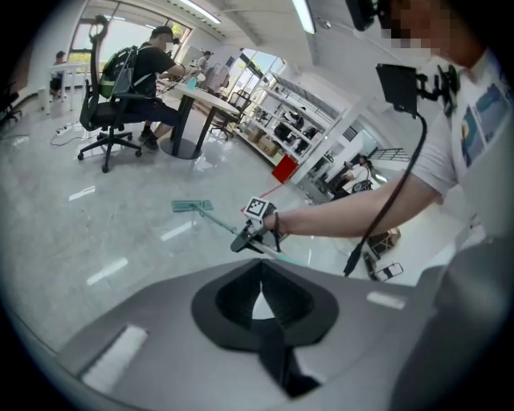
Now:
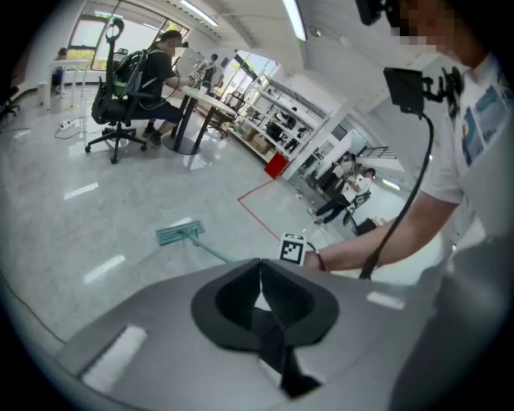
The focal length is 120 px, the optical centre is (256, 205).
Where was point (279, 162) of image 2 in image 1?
[288, 165]
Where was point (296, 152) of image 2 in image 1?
[306, 154]
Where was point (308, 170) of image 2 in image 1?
[319, 173]
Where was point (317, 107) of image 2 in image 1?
[329, 106]
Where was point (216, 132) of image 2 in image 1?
[221, 134]
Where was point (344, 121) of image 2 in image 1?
[355, 122]
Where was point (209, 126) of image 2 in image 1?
[213, 127]
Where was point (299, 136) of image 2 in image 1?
[309, 138]
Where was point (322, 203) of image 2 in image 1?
hidden
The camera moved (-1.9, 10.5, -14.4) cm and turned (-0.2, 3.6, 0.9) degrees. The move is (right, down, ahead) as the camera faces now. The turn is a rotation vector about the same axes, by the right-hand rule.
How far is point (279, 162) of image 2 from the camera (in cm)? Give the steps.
Same point in image 1: (288, 165)
Lens distortion: small
With the camera's turn undone = (288, 165) rotated by (0.2, -3.6, -0.9) degrees = (279, 165)
Disparity in y = 165 − 162 = 3 px, too small to triangulate
Estimated depth ≈ 226.1 cm
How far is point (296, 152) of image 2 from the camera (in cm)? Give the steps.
Same point in image 1: (306, 154)
Lens distortion: small
With the camera's turn undone = (306, 154) rotated by (0.2, -3.6, -0.9) degrees = (297, 154)
Disparity in y = 154 − 152 = 2 px, too small to triangulate
Estimated depth ≈ 241.2 cm
